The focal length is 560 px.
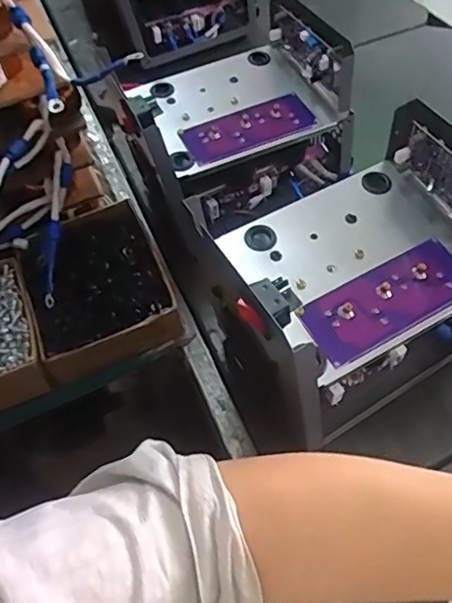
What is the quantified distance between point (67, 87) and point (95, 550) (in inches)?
17.01

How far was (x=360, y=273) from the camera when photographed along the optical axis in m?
0.43

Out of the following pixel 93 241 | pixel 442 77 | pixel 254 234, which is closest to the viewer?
pixel 254 234

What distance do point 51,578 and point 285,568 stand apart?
11.1cm

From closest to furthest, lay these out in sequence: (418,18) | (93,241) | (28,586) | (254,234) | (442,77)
(28,586)
(254,234)
(93,241)
(442,77)
(418,18)

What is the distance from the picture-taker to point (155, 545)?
0.923 ft

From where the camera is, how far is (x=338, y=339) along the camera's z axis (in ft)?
1.32

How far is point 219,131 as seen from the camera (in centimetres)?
54.8

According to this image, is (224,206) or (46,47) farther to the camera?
(224,206)

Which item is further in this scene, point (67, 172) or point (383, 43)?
point (383, 43)

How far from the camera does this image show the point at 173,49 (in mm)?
850

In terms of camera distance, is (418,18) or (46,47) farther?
(418,18)

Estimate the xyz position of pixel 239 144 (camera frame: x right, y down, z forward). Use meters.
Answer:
(0.013, -0.157, 0.541)

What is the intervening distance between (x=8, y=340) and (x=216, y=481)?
323mm

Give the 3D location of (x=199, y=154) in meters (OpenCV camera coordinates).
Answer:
(-0.026, -0.143, 0.531)

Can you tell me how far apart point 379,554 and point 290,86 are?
0.47m

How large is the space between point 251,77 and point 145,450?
435 millimetres

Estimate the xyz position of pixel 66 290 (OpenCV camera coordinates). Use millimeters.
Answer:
(-163, -12, 582)

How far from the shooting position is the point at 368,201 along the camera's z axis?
1.544 ft

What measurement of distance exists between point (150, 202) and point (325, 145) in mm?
228

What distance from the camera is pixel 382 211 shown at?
18.24 inches

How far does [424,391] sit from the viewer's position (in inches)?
19.87

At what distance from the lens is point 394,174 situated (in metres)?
0.48
